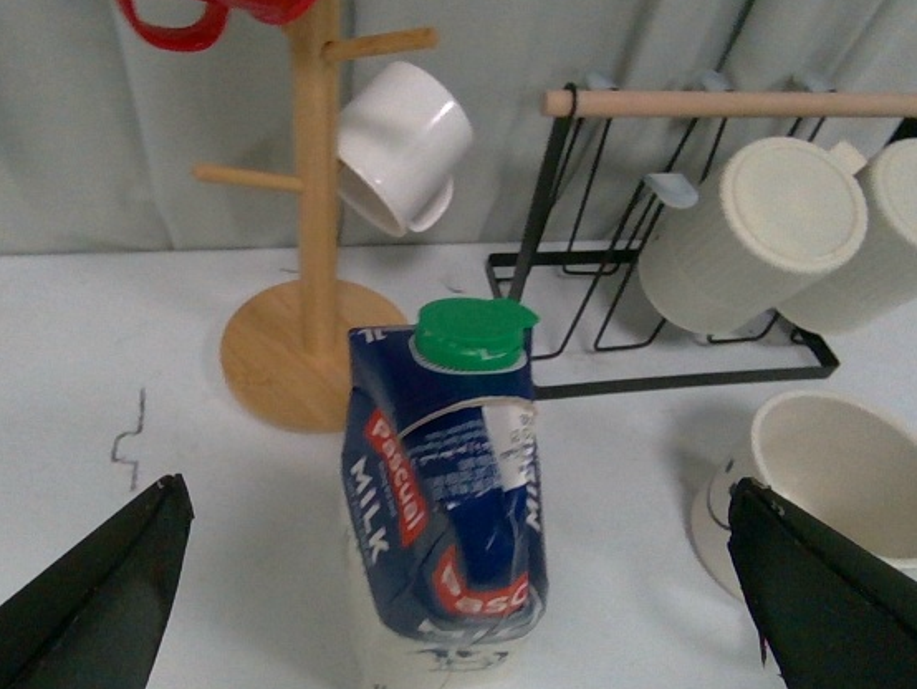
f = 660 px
To be level with the cup near column 404, row 126, the gripper must still advance 0.267 m.
